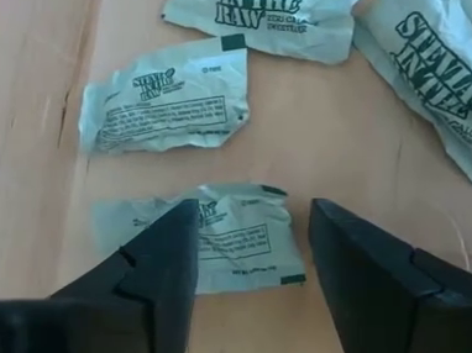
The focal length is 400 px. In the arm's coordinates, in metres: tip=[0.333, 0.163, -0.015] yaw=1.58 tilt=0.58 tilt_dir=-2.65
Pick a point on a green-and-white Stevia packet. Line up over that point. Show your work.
Green-and-white Stevia packet: at (419, 38)
Spot straight below the gripper: (265, 222)
Offset right in the image ≈ 0.039 m
Offset up in the image ≈ 0.044 m
Image right, in the arm's axes = (cos(yaw), sin(yaw)) = (cos(1.58), sin(1.58)) = (-0.009, 1.000)
Image up, in the arm's axes = (-sin(yaw), cos(yaw)) = (-1.000, -0.009)
Move = offset right * image right + offset up * image up = 0.039 * (-0.009, 1.000) + 0.044 * (-1.000, -0.009) = (-0.044, 0.039) m
Target = tip + move = (0.333, 0.163) + (-0.044, 0.039) = (0.289, 0.202) m
Length of the move = sqrt((-0.044)^2 + 0.039^2) = 0.059 m
Already lined up (within 0.02 m)? 0.059 >= 0.02, so no
